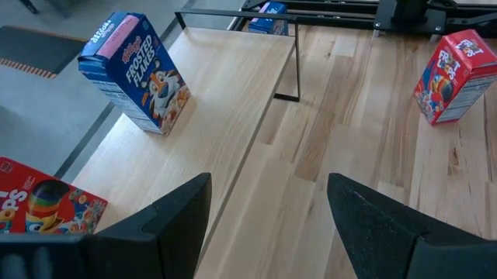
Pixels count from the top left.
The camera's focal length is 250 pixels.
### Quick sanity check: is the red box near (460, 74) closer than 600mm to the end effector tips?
yes

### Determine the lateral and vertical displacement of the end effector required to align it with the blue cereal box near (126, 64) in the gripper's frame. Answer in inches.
left 5.0in, up 1.7in

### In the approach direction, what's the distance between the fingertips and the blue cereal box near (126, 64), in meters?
0.150m

